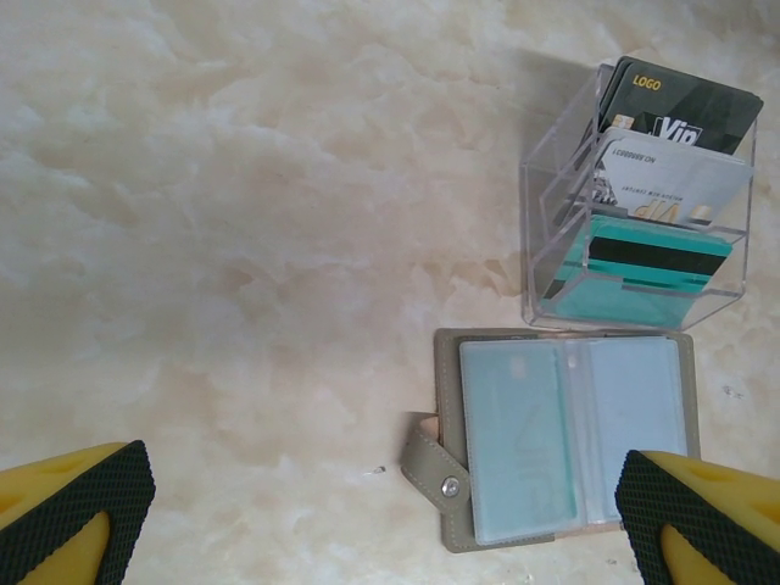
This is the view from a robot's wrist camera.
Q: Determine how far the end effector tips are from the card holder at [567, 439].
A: Around 180 mm.
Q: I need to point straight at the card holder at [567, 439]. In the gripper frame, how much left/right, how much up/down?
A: 93 mm to the right, then 100 mm down.
